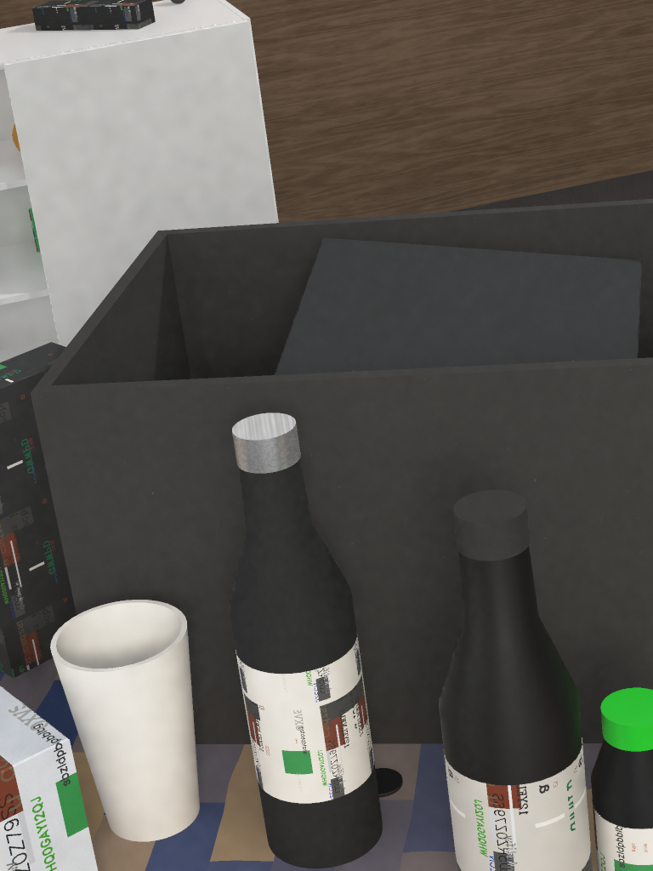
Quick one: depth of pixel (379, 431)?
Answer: about 0.914 meters
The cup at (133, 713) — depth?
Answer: about 0.900 meters
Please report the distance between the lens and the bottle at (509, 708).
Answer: about 0.744 meters
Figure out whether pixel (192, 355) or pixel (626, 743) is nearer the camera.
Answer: pixel (626, 743)
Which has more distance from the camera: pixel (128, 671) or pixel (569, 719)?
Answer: pixel (128, 671)
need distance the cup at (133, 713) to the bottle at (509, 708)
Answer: about 0.234 meters
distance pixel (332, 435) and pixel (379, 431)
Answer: about 0.025 meters
